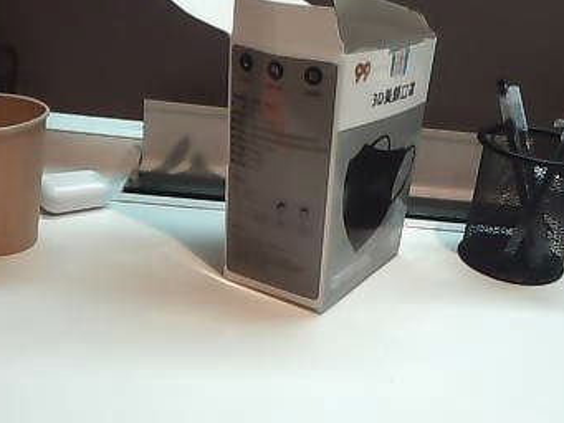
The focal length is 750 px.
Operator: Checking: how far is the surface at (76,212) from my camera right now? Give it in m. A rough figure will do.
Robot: 0.60
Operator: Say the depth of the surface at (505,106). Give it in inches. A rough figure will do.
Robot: 23
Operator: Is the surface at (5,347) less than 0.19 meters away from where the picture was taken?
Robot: No.
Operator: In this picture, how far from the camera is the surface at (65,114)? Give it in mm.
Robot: 748
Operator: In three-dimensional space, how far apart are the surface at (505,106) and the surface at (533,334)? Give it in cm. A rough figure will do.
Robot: 19
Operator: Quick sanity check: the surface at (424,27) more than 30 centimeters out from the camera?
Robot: Yes.
